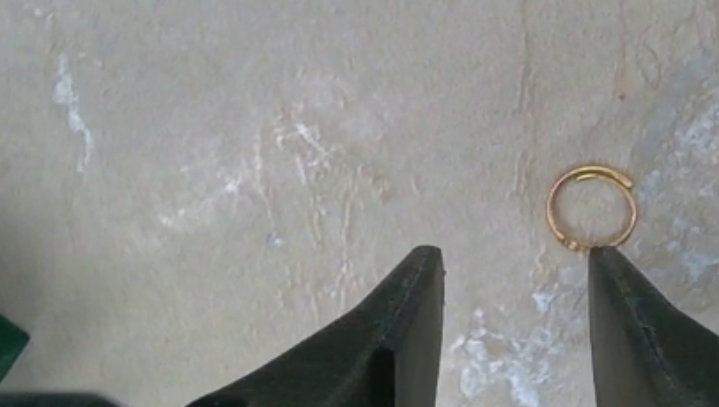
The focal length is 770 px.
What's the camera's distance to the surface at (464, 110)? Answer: The depth of the surface at (464, 110) is 18.2 cm.
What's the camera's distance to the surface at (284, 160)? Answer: The depth of the surface at (284, 160) is 20.0 cm.
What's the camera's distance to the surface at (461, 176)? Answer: The depth of the surface at (461, 176) is 18.6 cm.
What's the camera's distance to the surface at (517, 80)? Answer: The depth of the surface at (517, 80) is 17.6 cm.
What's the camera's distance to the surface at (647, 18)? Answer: The depth of the surface at (647, 18) is 16.2 cm.
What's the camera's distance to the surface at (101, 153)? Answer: The depth of the surface at (101, 153) is 21.5 cm.
